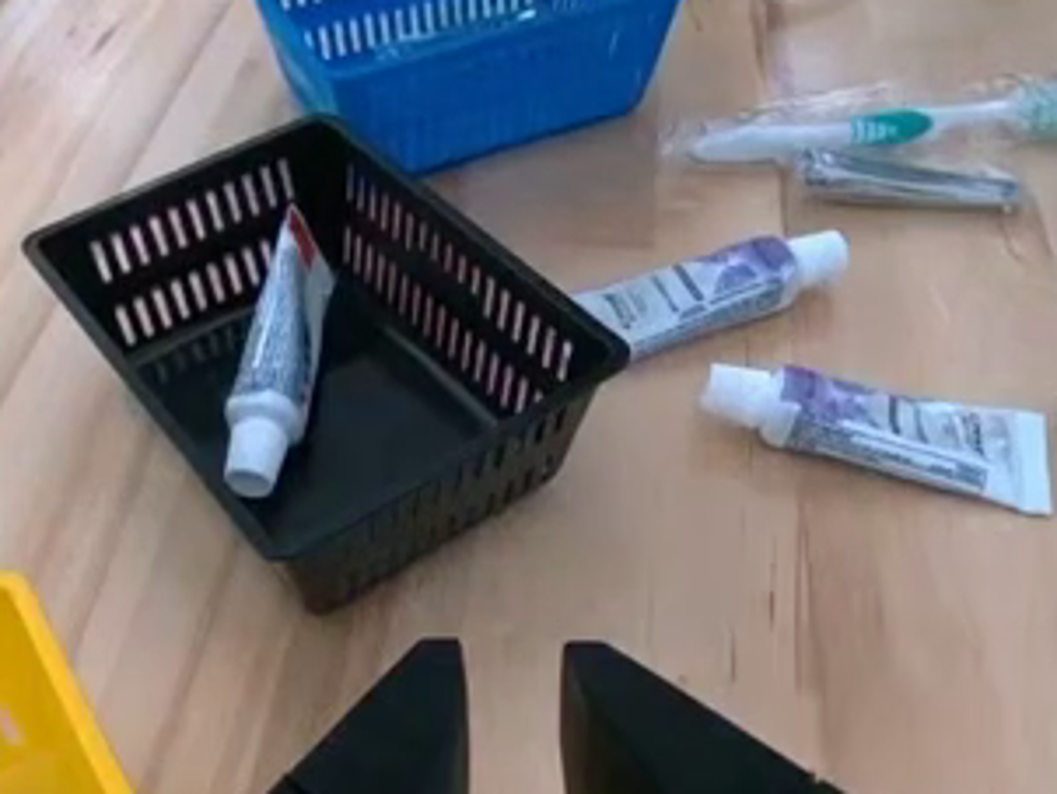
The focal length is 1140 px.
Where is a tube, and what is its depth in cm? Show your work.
Position in the image: (950, 445)
Edges: (707, 378), (1049, 468)
Size in the image = sqrt((1049 - 707)^2 + (468 - 378)^2) = 354 px
Physical size ≈ 10.2 cm
Distance = focal length * physical size / size in the image = 1140 * 10.2 / 354 = 32.8 cm
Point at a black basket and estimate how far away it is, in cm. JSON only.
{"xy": [467, 358], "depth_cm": 35.4}
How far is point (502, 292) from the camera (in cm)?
32.3
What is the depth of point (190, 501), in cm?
34.2
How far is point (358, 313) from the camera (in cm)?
38.9
